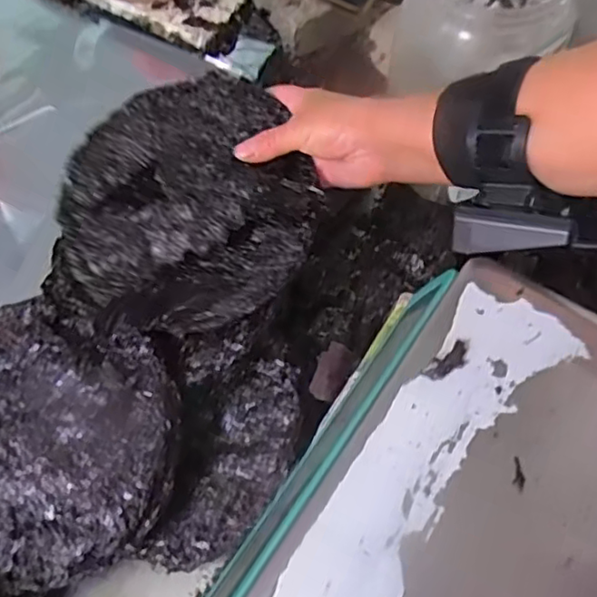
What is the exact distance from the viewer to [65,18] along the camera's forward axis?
2.401ft

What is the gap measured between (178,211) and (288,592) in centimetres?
26.9

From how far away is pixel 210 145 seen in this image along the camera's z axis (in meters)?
0.473

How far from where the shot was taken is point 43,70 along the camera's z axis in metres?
0.687

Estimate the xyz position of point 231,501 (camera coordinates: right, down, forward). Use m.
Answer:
(-0.048, 0.146, 0.448)

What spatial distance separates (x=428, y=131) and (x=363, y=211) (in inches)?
8.51

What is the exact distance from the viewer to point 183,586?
0.459 metres

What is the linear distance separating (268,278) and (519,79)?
21.6cm

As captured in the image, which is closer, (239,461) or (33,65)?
(239,461)

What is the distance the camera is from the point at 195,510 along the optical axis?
449 millimetres

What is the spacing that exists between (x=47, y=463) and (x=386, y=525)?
0.253 m

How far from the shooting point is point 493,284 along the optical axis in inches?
14.12

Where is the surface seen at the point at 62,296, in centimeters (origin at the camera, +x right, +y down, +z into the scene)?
(-19.4, -0.2, 51.2)

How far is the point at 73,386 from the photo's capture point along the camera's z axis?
44.5 centimetres

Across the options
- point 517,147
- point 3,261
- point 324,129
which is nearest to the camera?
point 517,147

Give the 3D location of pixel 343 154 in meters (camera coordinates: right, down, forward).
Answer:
(0.032, -0.103, 0.445)

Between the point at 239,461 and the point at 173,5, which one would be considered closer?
the point at 239,461

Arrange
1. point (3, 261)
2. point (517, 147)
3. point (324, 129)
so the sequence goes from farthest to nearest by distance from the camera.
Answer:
point (3, 261), point (324, 129), point (517, 147)

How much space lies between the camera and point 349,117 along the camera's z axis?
0.427 metres

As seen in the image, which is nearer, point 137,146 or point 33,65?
point 137,146

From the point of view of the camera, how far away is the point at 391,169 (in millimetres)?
438

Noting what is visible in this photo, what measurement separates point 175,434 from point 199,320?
0.085m

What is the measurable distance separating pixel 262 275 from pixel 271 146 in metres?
0.096
